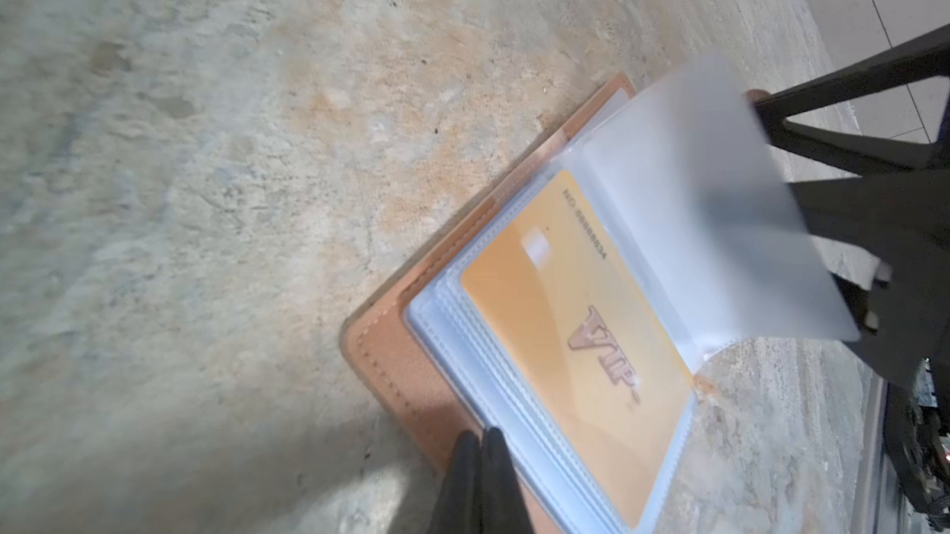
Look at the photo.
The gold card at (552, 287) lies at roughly 112 mm from the camera.
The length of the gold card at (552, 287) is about 86 mm.
